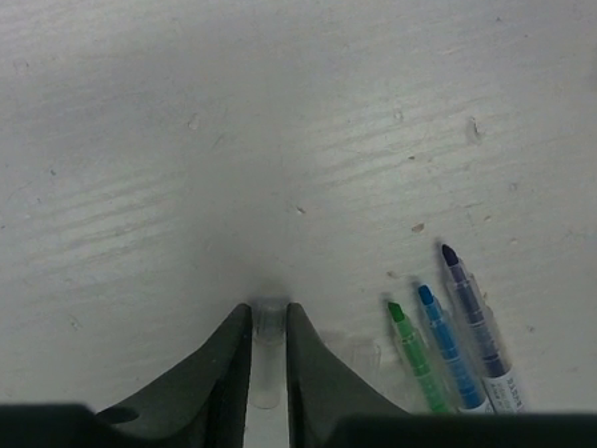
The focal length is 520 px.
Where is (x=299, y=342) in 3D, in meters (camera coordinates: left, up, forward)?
(0.000, -0.026, 0.112)

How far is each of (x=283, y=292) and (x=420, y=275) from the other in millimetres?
40

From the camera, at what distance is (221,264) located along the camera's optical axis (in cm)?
14.4

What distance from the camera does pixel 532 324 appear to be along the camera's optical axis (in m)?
0.158

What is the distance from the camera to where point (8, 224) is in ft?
0.443

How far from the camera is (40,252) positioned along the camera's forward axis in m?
0.138

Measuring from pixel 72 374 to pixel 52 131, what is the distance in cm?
7.2

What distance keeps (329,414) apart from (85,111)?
9.5 cm

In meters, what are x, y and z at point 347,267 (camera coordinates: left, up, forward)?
(-0.014, -0.012, 0.147)

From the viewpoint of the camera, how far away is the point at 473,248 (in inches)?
5.83

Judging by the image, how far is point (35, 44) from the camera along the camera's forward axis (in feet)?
0.399

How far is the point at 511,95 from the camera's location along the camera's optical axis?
13.5 centimetres

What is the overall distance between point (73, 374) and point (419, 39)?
0.133 meters

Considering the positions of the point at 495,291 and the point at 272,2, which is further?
the point at 495,291

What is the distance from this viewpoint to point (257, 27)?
0.124 meters

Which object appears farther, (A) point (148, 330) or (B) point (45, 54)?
(A) point (148, 330)

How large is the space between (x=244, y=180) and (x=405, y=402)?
0.290ft

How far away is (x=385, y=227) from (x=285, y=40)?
5.5cm

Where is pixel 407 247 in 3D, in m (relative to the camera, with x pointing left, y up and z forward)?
(-0.030, -0.007, 0.146)

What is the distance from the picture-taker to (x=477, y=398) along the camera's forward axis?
0.161 metres

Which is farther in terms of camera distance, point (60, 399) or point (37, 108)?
point (60, 399)
